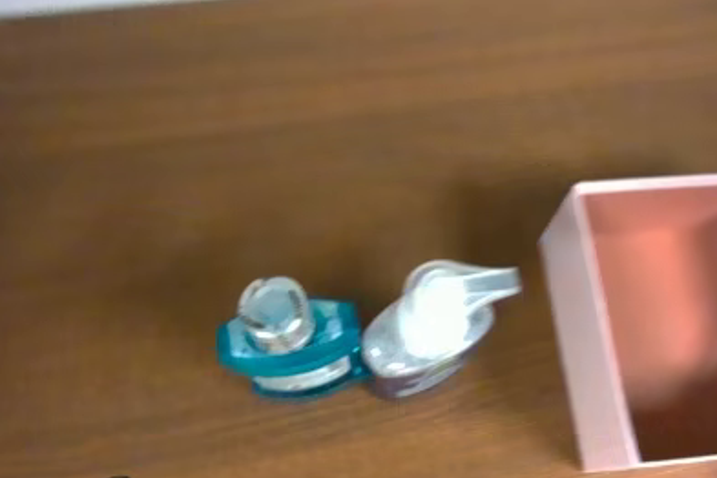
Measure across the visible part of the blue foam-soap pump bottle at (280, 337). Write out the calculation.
Actual size ≈ 7.6 cm
Edges: (218, 337), (360, 337)
Size in the image = 360 − 218 = 142 px
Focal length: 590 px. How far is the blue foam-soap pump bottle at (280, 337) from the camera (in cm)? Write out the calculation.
Depth = focal length × actual size ÷ size in the image = 590 × 7.6 ÷ 142 = 31.6 cm
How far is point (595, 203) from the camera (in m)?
0.435
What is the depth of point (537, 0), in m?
0.587
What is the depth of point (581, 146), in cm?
53.1
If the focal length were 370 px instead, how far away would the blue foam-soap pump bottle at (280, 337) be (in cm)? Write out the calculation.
Depth = focal length × actual size ÷ size in the image = 370 × 7.6 ÷ 142 = 19.8 cm
